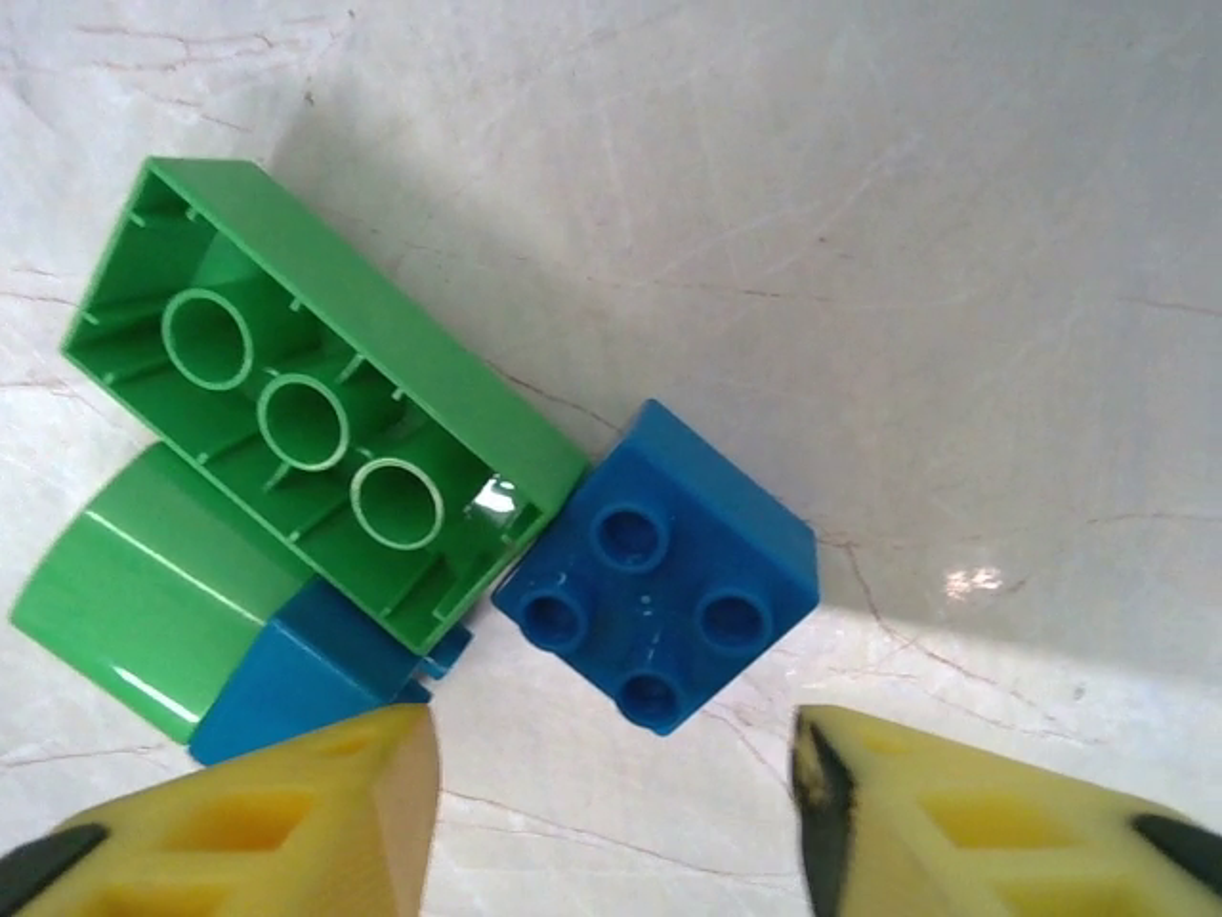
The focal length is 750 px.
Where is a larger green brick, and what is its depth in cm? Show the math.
Pixel: (264, 367)
Endpoints: (119, 223), (508, 561)
Size in pixels = sqrt((508 - 119)^2 + (561 - 223)^2) = 515 px
True size: about 6.3 cm
Distance = focal length * true size / size in pixels = 750 * 6.3 / 515 = 9.2 cm
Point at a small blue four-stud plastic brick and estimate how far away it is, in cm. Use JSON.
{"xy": [319, 667], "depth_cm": 9.7}
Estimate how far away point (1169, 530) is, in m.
0.098
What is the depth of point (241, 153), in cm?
10.8
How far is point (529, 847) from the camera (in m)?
0.143
